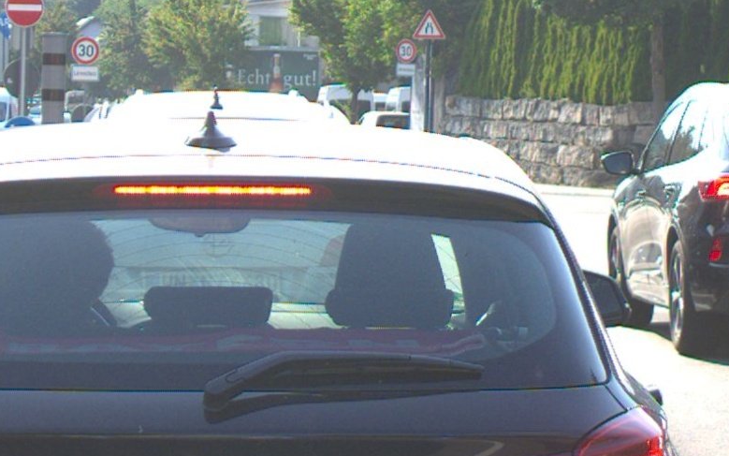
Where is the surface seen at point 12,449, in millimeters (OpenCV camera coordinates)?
(-548, 343, 4991)

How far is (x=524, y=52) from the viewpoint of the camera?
79.7 metres

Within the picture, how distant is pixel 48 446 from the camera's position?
16.1 feet

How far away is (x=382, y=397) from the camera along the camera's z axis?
500 centimetres

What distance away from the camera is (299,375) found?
5327mm

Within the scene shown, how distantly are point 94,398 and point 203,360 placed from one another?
0.43m

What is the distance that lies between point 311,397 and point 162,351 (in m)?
0.30

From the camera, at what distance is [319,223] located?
5.33 m

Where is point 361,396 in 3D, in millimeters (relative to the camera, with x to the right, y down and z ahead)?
(-4, 253, 4875)

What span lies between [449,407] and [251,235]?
1.61 feet

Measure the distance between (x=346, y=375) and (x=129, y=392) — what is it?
0.48 meters

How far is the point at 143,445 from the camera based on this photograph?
194 inches

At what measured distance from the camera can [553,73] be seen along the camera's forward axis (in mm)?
76007

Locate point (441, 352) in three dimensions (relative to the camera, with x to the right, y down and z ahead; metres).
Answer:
(0.13, 0.21, 5.36)

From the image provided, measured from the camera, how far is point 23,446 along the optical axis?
16.1 feet

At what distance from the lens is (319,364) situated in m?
5.42
